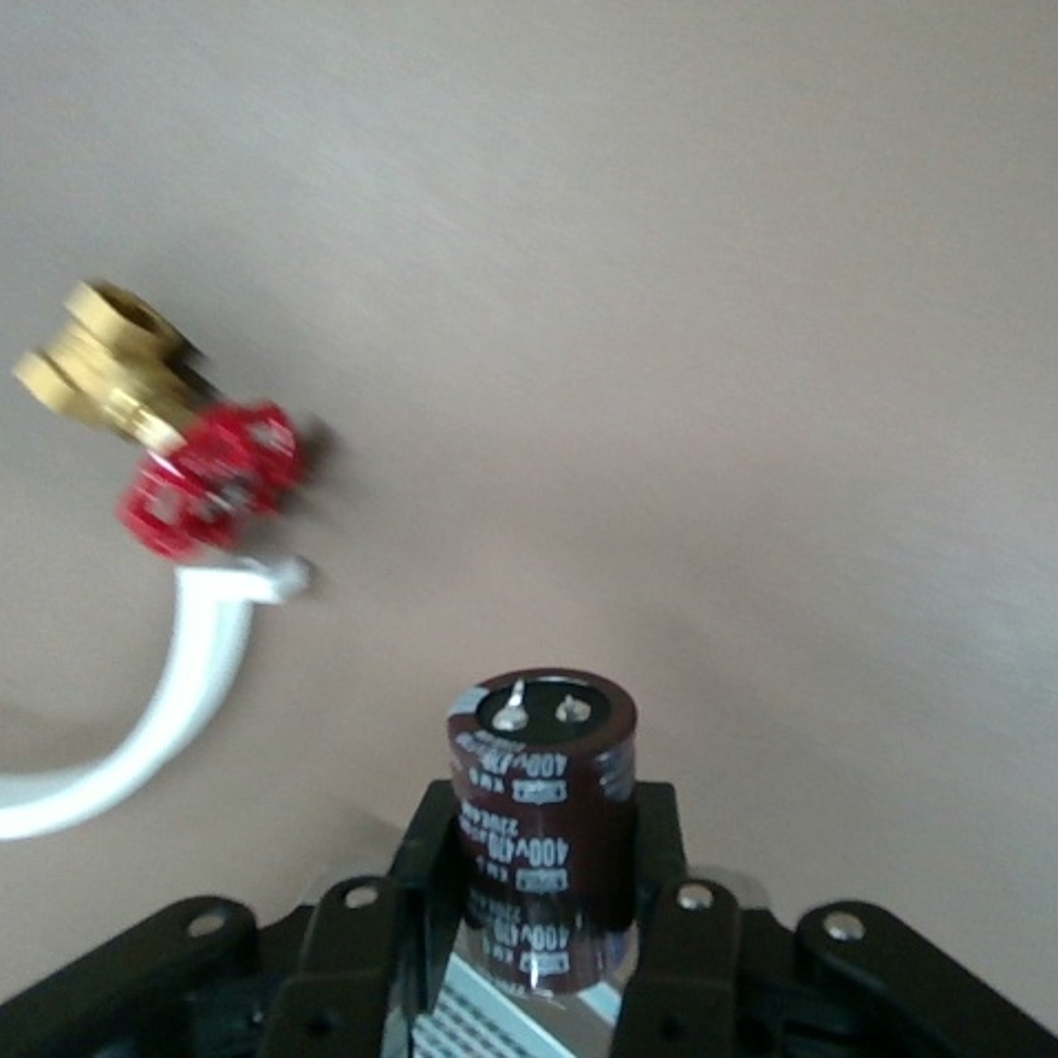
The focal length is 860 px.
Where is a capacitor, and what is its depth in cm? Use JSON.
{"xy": [538, 829], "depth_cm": 12.9}
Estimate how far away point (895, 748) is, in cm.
27.4
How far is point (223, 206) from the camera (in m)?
0.24
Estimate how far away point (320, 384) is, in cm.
25.2
